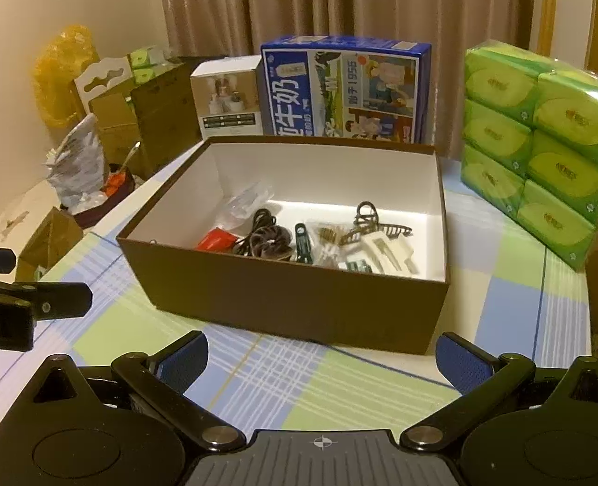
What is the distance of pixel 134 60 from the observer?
1.27m

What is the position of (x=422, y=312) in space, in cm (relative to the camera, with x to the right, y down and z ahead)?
(10.9, 6.2, 29.1)

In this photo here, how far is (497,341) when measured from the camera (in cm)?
33.7

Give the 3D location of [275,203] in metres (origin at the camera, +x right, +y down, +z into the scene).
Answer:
(-0.038, -0.065, 0.567)

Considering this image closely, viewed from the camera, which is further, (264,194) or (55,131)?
(55,131)

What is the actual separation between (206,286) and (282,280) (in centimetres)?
9.3

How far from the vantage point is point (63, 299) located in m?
0.15

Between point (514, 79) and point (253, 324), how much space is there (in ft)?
1.49

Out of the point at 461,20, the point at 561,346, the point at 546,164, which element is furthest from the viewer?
the point at 461,20

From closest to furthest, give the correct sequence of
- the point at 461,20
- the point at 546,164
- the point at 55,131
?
the point at 546,164 < the point at 461,20 < the point at 55,131

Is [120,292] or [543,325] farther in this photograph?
[120,292]

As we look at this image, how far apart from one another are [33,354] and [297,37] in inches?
27.09

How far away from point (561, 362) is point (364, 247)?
292 millimetres

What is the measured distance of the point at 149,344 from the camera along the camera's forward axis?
38.7 centimetres

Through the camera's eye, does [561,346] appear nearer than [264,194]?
Yes

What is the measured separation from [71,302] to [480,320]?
398mm

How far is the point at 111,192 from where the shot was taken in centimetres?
109.0

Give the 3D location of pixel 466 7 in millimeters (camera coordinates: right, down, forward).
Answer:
(620, -911, 989)

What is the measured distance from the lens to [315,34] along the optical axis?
4.291ft

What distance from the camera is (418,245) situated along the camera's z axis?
0.46 m

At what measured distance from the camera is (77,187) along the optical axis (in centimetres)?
108.8

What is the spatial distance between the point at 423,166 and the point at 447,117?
1.10 meters

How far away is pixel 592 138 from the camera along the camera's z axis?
0.28 m
